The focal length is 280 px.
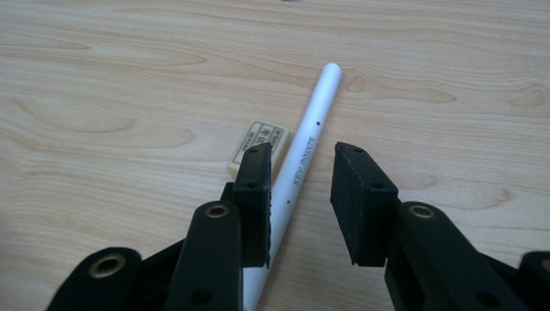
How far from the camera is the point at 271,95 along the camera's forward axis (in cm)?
17.9

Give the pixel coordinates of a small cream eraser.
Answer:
(266,134)

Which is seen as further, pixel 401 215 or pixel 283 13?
pixel 283 13

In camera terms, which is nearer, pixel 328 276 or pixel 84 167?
pixel 328 276

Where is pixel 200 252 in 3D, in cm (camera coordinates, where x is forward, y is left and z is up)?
(5.7, 1.5, -2.0)

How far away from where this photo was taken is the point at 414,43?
19.4 cm

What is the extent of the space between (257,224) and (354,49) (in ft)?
0.530

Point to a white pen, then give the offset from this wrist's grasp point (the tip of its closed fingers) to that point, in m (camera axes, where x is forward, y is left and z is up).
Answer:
[315, 119], offset (0.040, -0.013, 0.026)

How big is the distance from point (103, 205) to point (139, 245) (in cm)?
3.3

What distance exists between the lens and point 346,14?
8.45 inches

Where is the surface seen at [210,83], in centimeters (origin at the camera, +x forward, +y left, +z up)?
(18.8, 4.3, 4.8)

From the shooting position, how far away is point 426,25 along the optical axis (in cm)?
20.2

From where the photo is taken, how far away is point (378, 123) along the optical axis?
0.531 feet

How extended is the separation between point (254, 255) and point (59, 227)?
0.124 m

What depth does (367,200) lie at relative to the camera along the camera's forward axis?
2.89 inches

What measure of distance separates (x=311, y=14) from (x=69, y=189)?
0.202m

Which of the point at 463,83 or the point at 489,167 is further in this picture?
the point at 463,83

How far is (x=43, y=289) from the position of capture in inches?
5.08

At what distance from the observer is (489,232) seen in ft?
0.419
